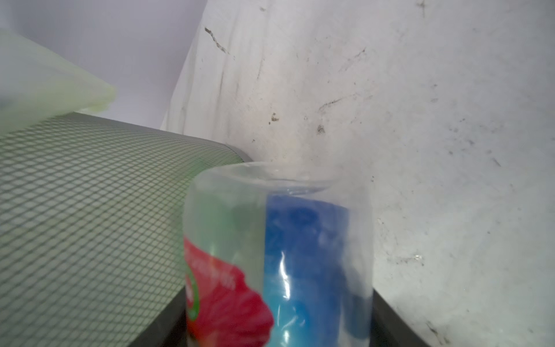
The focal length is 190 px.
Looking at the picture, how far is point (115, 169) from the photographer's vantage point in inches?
4.31

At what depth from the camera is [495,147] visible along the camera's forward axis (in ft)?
0.362

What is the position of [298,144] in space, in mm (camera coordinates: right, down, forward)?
(24, -23, 191)

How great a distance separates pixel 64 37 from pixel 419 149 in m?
0.441

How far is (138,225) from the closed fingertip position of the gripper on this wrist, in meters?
0.080

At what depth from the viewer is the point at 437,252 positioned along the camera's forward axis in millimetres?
125

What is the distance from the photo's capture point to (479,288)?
0.373ft

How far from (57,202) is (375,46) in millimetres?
210

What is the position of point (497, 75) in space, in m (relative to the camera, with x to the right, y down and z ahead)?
(0.127, -0.049, 0.110)

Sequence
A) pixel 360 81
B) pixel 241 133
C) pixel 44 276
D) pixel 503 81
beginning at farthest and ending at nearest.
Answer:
pixel 241 133, pixel 360 81, pixel 503 81, pixel 44 276

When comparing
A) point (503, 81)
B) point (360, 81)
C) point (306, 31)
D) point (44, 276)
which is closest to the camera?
point (44, 276)

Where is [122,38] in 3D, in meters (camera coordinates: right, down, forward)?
(-0.234, -0.188, 0.300)

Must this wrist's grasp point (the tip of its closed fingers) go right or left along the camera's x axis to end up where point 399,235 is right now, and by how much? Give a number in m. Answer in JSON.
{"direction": "right", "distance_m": 0.089}

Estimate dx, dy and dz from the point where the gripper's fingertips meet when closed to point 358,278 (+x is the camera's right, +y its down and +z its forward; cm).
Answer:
(6.1, 2.4, 4.8)

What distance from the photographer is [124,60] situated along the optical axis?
320 mm

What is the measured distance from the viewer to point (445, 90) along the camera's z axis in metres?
0.124

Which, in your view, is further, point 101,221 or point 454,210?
point 454,210

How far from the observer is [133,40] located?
30.8cm

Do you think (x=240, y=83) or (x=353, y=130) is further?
(x=240, y=83)

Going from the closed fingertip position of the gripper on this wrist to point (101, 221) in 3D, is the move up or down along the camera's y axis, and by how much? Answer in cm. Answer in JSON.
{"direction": "up", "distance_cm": 2.7}

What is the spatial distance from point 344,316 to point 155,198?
0.114 m

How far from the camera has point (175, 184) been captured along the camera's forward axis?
133mm

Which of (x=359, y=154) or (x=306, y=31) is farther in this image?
(x=306, y=31)

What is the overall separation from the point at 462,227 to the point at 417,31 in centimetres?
12.3

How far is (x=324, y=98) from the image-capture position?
17.5 centimetres

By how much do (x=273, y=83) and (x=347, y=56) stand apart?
0.260 ft

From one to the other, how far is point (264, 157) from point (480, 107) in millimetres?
171
